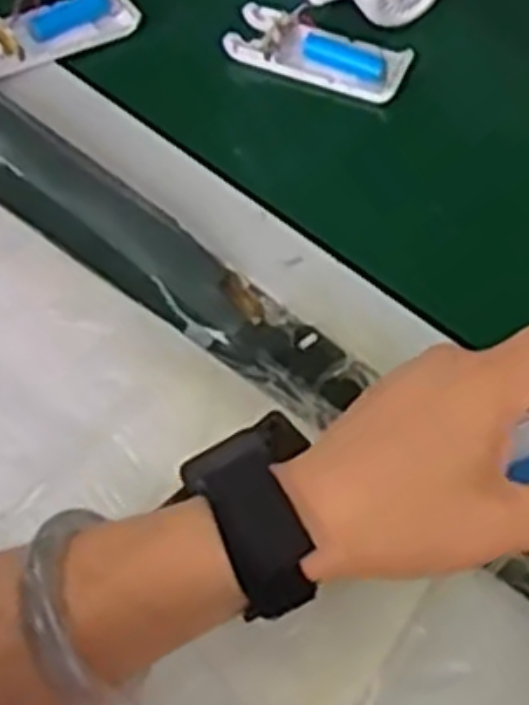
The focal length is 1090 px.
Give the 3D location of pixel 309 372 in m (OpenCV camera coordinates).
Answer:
(0.023, 0.010, 0.544)

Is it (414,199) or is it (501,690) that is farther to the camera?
(414,199)

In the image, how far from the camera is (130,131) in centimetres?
57.6

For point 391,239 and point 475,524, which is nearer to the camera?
point 475,524

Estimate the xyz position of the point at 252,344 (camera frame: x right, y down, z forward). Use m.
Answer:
(-0.006, -0.003, 0.557)

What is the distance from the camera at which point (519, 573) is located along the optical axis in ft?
1.522

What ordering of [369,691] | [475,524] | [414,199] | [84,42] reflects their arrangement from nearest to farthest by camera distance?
[475,524]
[369,691]
[84,42]
[414,199]

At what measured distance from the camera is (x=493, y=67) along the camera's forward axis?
0.742 m

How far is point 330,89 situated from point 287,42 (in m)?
0.036

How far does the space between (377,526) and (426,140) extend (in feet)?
1.581

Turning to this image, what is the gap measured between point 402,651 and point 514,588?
0.059 meters

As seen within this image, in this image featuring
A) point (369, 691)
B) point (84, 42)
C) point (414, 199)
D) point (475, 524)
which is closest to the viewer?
point (475, 524)

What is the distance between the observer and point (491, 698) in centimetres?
46.7

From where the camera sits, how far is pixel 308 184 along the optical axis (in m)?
0.792

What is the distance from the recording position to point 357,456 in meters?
0.346

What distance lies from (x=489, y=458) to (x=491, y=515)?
0.020m

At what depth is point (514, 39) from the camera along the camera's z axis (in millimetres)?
732

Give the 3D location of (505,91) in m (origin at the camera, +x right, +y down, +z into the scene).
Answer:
(0.166, -0.178, 0.752)

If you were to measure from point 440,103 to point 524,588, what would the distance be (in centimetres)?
40.6

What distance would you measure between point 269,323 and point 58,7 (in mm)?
248

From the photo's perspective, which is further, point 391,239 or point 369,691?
point 391,239

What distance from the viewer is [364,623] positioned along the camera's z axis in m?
0.448

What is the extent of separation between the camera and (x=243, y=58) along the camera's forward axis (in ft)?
2.127
